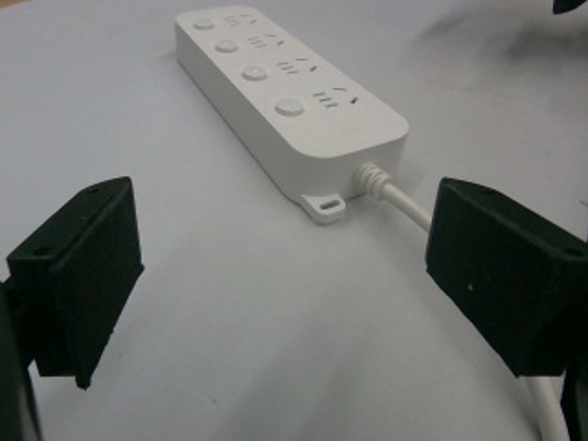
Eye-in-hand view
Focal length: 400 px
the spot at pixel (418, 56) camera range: 35 centimeters
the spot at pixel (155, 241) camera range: 18 centimeters
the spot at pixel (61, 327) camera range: 7 centimeters
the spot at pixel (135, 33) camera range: 34 centimeters
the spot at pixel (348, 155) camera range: 19 centimeters
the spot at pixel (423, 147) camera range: 25 centimeters
